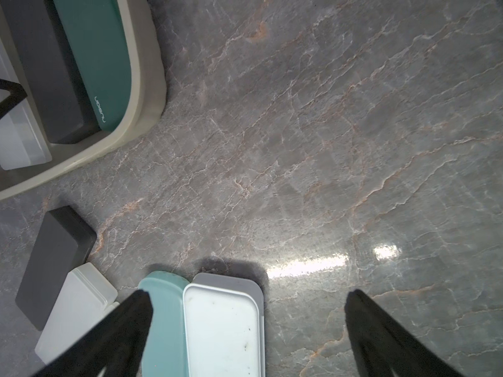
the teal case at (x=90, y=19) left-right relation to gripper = left
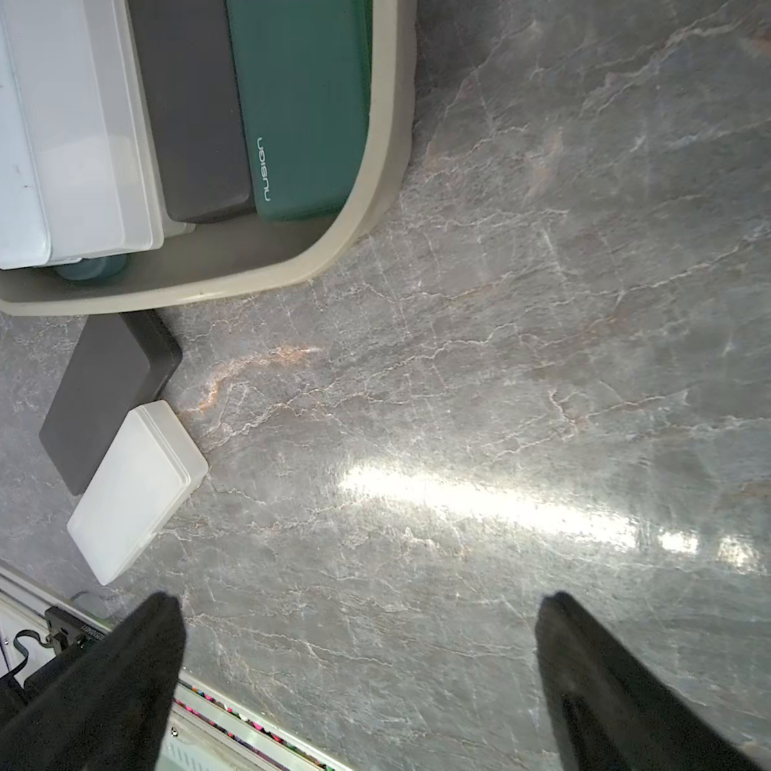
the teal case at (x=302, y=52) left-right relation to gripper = left
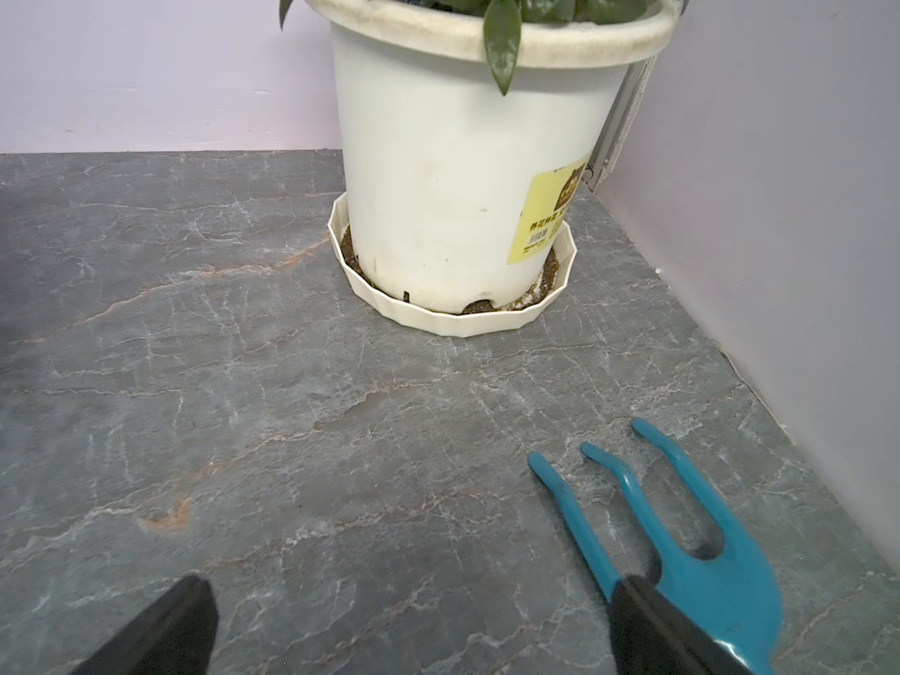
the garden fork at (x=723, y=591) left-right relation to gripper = right
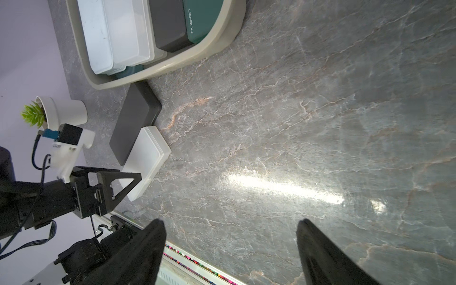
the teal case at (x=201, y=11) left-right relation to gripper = left
